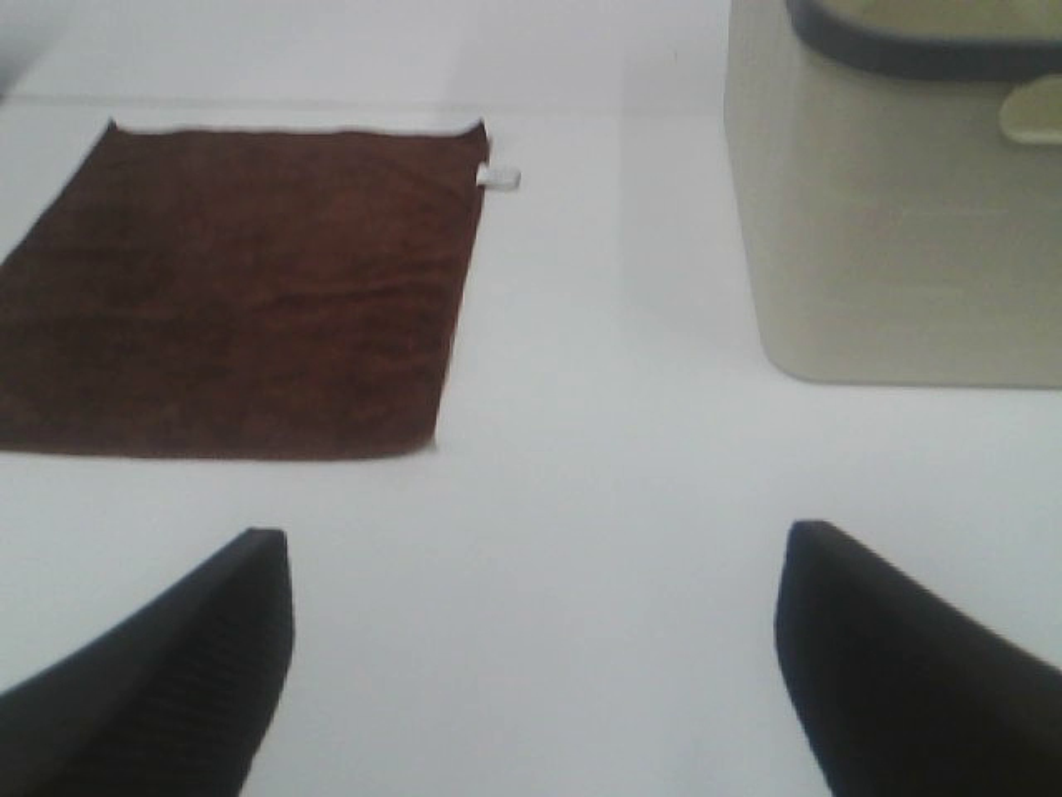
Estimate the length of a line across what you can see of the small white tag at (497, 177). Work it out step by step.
Physical span ≈ 3.4 cm
Endpoints: (476, 174), (519, 181)
Span in pixels = √((519 - 476)² + (181 - 174)²) = 44 px
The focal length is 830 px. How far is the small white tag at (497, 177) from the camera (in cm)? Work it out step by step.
Distance from the camera = focal length × physical span / span in pixels = 830 × 3.4 / 44 = 64.1 cm
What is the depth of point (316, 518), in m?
0.435
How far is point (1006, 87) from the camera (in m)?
0.349
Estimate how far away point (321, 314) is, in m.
0.541
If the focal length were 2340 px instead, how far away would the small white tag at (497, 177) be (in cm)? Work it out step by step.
Distance from the camera = focal length × physical span / span in pixels = 2340 × 3.4 / 44 = 180.8 cm
